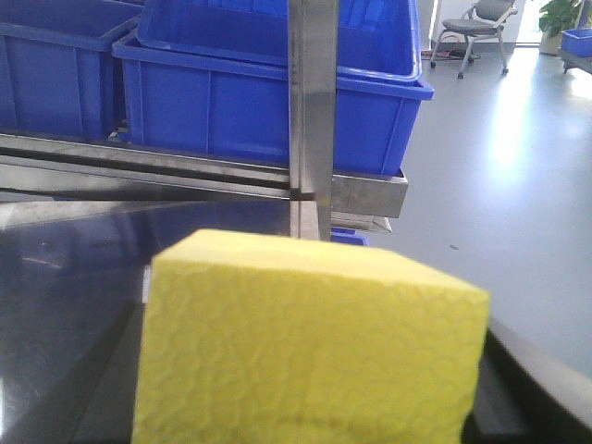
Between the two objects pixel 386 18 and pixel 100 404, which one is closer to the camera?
pixel 100 404

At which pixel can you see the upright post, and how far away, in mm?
(309,102), 614 mm

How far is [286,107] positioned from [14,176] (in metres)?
0.425

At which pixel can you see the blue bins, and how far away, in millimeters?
(259, 102), 689 millimeters

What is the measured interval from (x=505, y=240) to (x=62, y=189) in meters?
2.061

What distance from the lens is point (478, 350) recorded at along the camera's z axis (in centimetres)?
7.7

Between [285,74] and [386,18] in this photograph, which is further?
[386,18]

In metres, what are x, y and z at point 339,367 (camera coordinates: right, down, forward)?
(0.007, 0.026, 0.076)

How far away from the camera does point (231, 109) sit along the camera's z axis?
696 millimetres

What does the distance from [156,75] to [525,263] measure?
6.338ft

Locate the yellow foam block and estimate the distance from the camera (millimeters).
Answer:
(305, 341), 74 millimeters

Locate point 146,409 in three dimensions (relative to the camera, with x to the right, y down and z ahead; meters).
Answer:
(-0.023, 0.031, 0.072)

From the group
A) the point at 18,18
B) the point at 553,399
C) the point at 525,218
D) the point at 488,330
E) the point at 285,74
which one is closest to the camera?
the point at 553,399

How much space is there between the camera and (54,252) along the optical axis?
1.782 ft

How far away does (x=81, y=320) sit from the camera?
441mm

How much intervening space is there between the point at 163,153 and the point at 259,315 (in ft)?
2.217

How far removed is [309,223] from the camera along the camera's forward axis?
25.62 inches

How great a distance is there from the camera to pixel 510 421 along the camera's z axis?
7.9cm

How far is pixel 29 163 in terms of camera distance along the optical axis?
696mm

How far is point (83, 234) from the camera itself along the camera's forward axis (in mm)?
582
